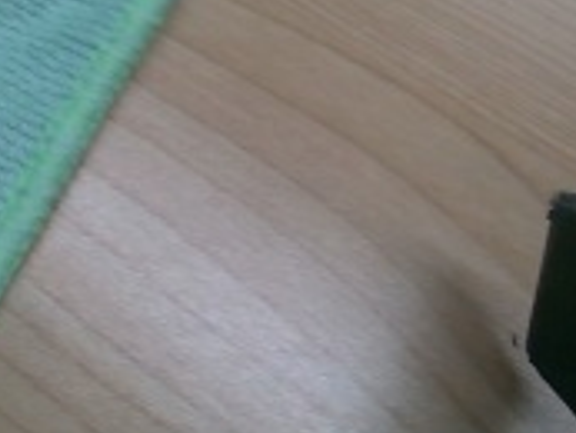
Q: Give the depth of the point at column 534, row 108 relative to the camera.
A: 13.1 centimetres
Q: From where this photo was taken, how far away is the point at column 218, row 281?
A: 10.7 centimetres
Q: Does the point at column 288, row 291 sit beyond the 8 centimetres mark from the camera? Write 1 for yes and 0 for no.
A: 1
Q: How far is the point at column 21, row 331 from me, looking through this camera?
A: 9.7 centimetres
